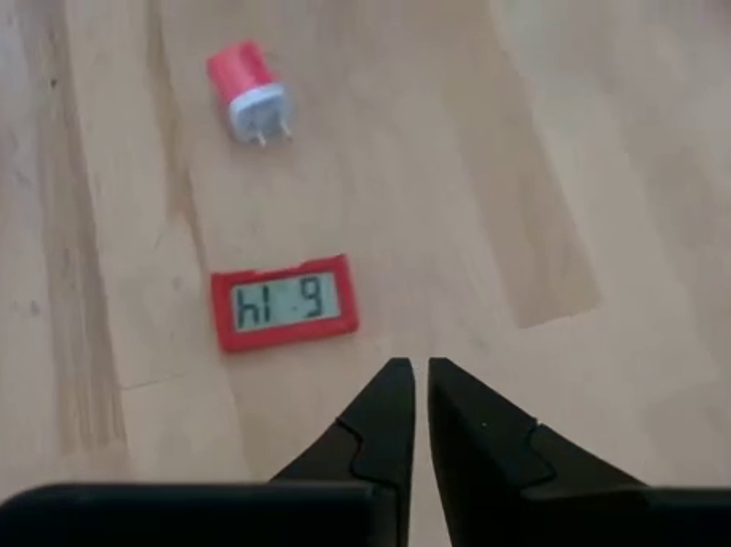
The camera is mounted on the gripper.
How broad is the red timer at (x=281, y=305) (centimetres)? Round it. Around 3 centimetres.
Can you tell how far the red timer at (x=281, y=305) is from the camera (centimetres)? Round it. Around 23 centimetres.
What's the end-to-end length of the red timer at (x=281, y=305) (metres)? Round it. Around 0.06 metres.
